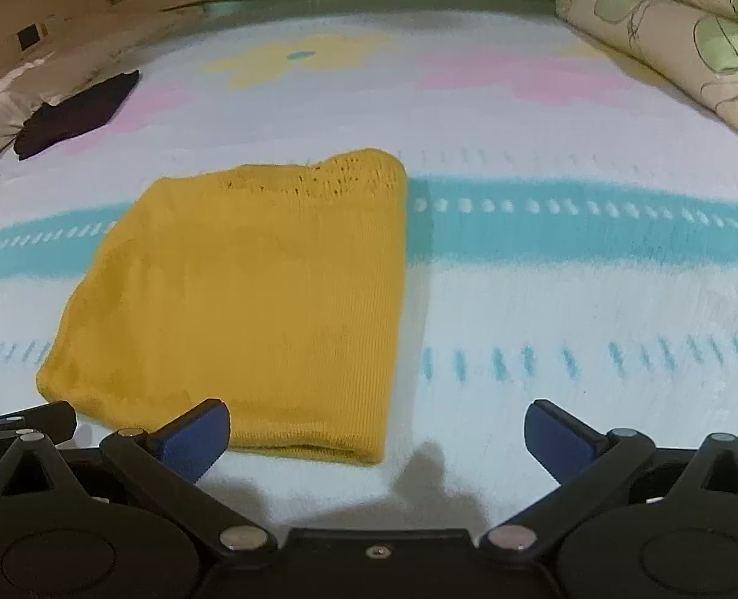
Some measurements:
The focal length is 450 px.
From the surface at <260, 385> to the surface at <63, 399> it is 10.8 cm.
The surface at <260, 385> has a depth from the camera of 21.2 cm.
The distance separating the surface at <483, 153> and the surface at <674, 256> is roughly 18.3 cm.
